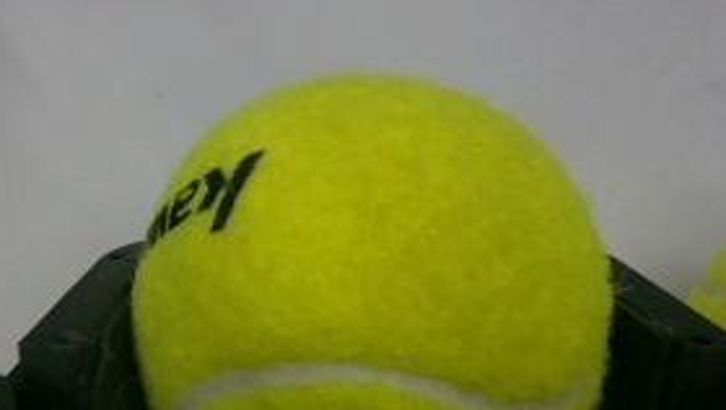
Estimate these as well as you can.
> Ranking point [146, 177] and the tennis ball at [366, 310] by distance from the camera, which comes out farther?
point [146, 177]
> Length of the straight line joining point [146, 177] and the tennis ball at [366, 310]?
5.2 in
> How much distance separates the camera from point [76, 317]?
2.7 in
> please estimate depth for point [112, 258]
3.4 in
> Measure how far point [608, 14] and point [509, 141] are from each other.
7.3 in
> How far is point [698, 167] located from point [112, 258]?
7.4 in
